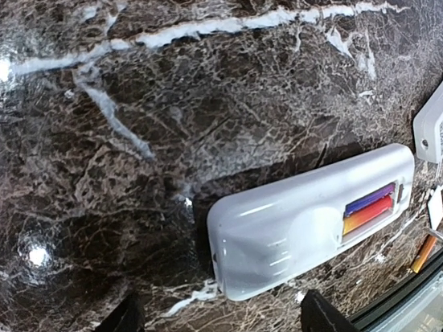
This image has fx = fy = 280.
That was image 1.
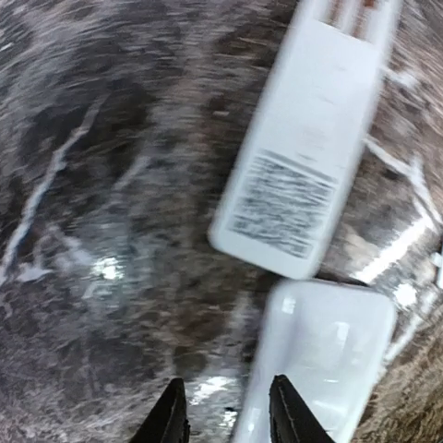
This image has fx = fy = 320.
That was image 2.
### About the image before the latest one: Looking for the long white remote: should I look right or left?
Right

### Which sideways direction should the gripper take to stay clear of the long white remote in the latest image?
Left

